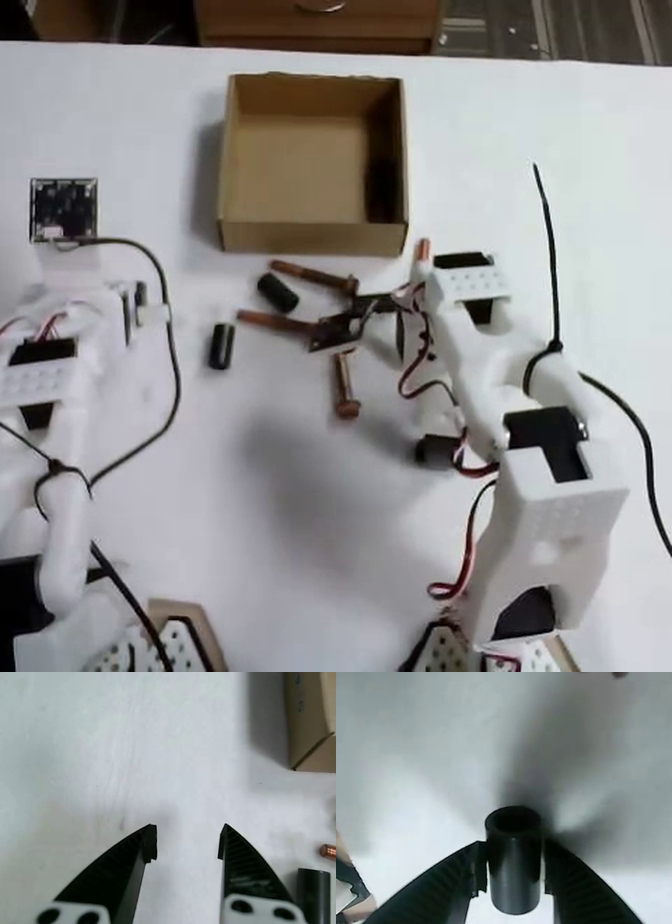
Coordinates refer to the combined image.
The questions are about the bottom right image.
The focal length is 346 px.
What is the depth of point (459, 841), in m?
0.160
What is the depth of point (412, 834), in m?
0.173
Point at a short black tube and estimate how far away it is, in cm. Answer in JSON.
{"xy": [515, 861], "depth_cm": 12.1}
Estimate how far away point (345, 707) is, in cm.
14.8
